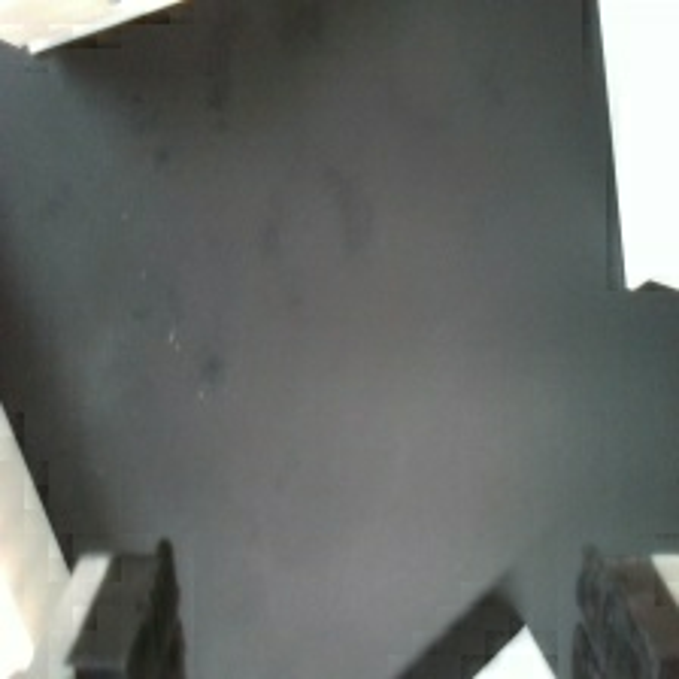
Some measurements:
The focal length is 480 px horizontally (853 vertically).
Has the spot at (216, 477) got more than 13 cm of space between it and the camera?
Yes
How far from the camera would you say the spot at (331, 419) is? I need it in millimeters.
187 mm
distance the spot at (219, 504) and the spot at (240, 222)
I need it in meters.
0.061 m
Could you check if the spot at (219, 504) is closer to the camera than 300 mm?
Yes
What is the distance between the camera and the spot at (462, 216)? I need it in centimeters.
18.7 cm
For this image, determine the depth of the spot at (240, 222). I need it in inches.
6.8 in
